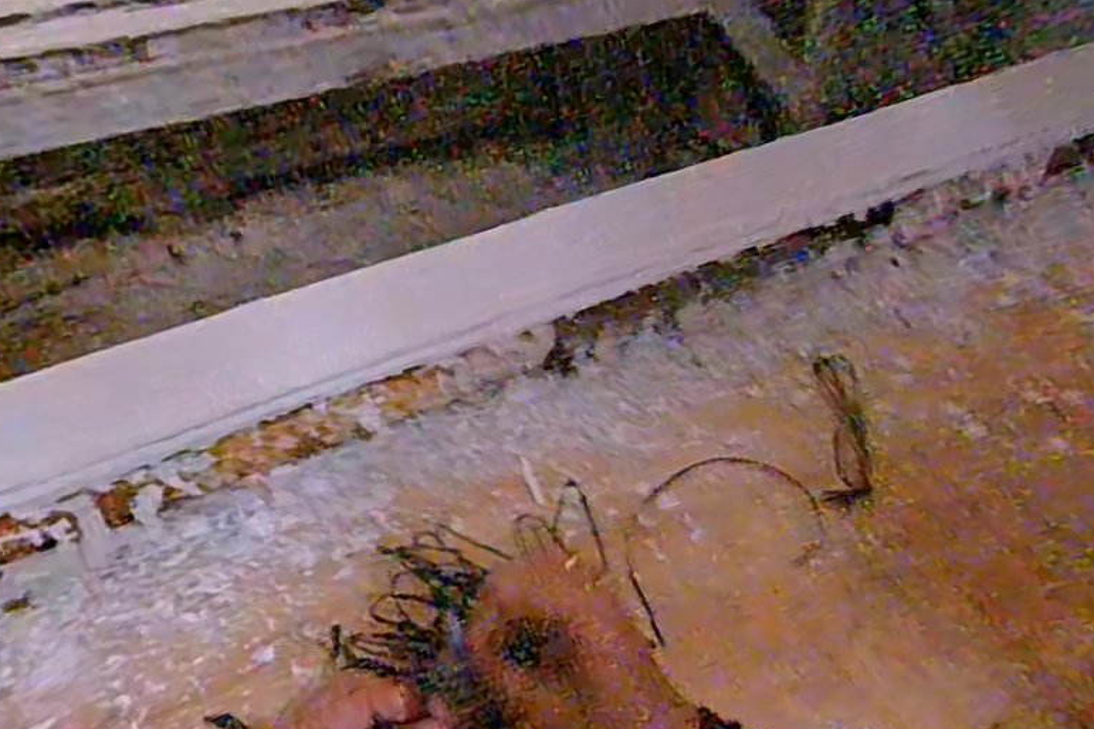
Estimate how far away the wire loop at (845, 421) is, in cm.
62.3
